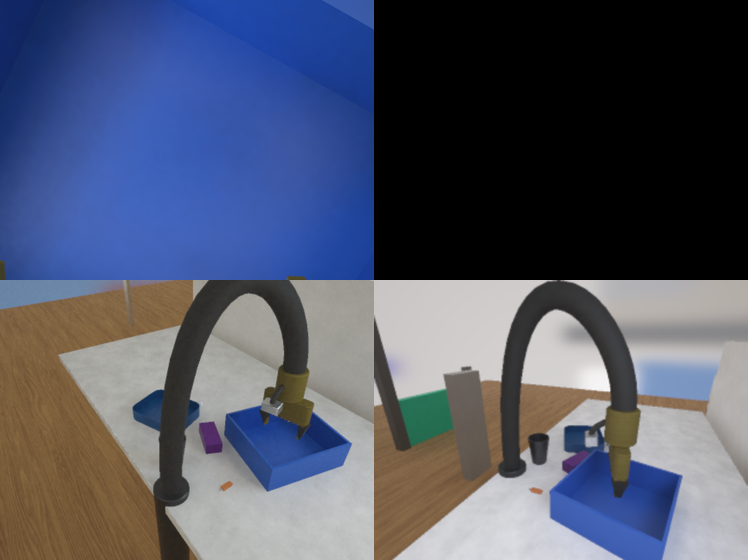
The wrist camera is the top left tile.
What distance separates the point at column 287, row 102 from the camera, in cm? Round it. Its depth is about 16 cm.
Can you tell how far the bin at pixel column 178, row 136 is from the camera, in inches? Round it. Estimated at 7 in.
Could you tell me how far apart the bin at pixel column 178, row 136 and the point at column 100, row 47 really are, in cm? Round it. 6 cm
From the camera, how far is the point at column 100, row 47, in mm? Its depth is about 162 mm.
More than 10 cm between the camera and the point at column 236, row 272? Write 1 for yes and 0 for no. 1
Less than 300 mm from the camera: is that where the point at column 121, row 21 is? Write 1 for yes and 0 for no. 1
